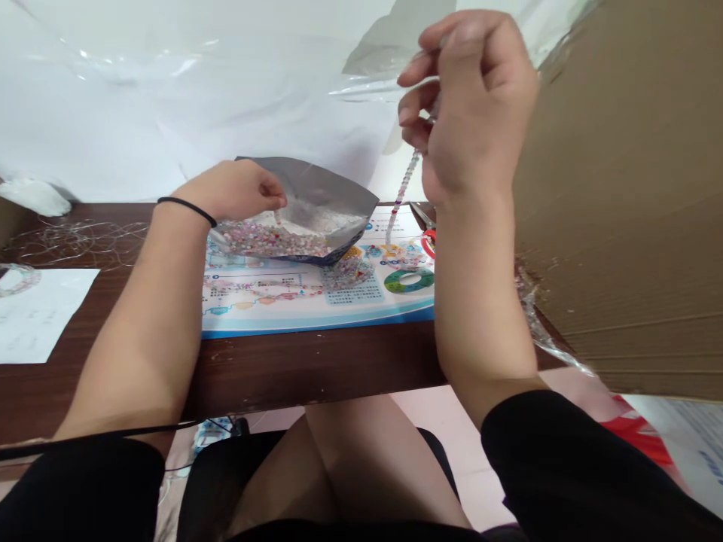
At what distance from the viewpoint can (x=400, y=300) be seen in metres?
0.346

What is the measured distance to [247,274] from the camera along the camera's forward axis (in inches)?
12.30

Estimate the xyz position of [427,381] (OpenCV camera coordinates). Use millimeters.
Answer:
(72, 170, 294)

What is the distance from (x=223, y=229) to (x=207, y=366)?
24.5 centimetres

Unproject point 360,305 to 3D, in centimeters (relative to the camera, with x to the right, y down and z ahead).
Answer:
(-0.4, 6.2, 32.6)

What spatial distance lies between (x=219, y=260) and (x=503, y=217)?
32.3 centimetres

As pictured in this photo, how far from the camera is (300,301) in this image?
0.307m

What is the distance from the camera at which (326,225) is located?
15.00 inches

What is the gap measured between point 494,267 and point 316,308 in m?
0.201

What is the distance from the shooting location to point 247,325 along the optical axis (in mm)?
270

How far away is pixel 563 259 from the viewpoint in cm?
35.6

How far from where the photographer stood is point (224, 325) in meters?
0.263

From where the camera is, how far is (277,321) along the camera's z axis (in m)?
0.283

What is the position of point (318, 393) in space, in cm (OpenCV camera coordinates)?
(-4.7, 17.4, 25.1)

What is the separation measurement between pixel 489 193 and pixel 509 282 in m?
0.096

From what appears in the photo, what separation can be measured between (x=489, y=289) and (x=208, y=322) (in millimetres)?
291

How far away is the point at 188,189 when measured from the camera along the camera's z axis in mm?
165

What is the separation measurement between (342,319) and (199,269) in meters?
0.188
